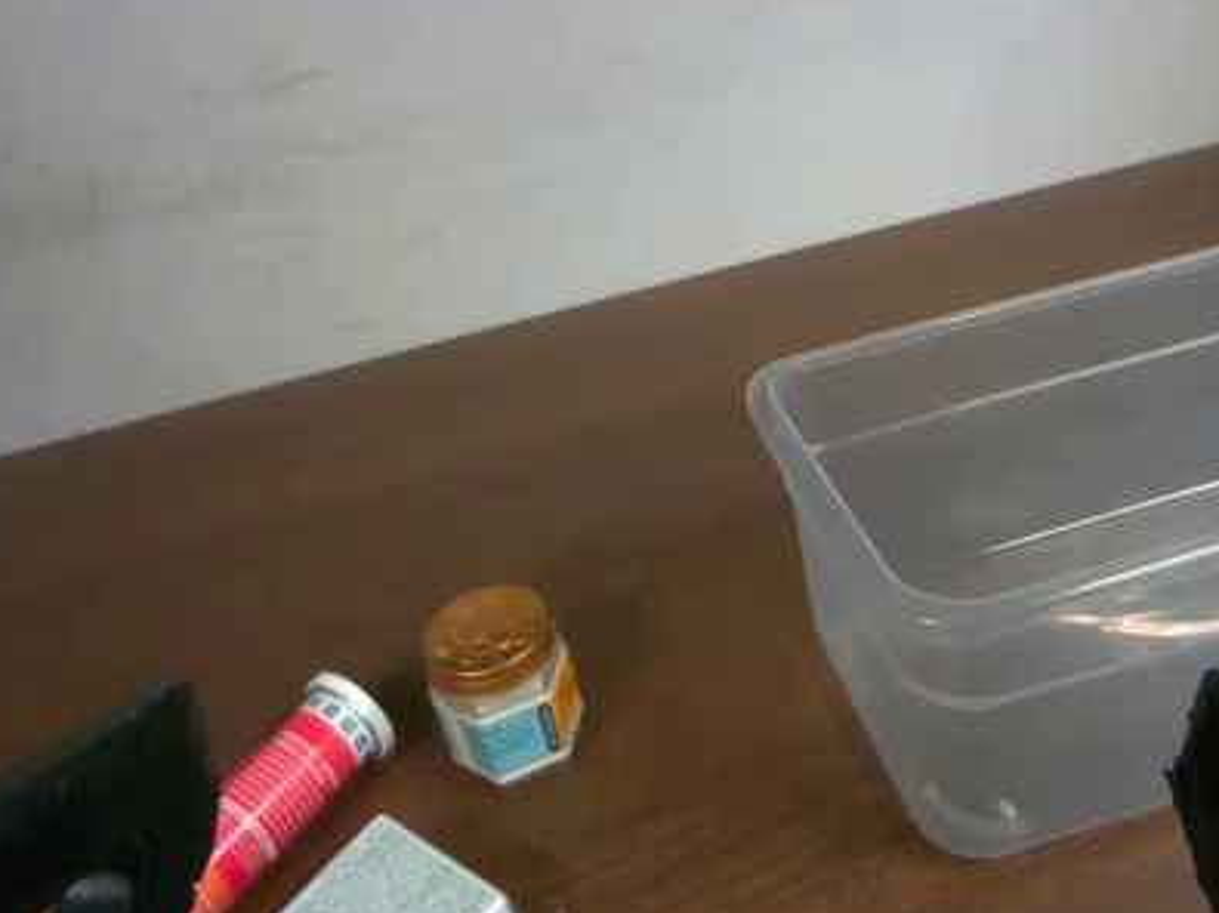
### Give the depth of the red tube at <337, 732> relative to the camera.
approx. 30.8 cm

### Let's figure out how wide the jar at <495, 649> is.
approx. 4.1 cm

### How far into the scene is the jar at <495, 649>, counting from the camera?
approx. 29.6 cm

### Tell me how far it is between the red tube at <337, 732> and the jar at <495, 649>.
approx. 6.1 cm

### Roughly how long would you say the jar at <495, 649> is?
approx. 5.9 cm

